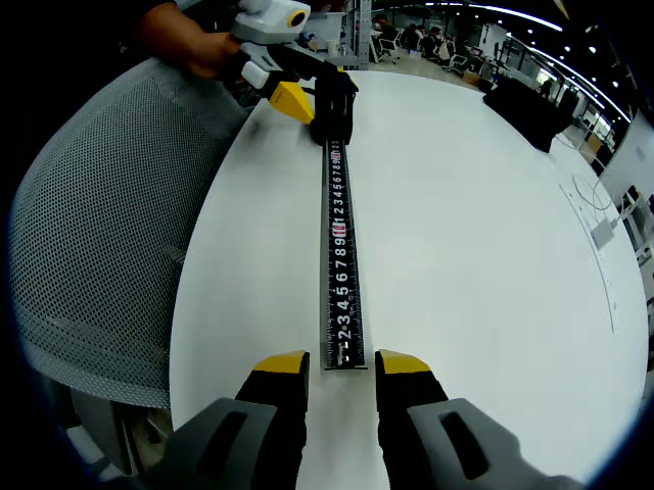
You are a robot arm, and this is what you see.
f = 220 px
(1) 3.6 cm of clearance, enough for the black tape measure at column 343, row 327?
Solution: Yes.
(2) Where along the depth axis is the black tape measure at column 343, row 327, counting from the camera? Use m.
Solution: Approx. 0.130 m.
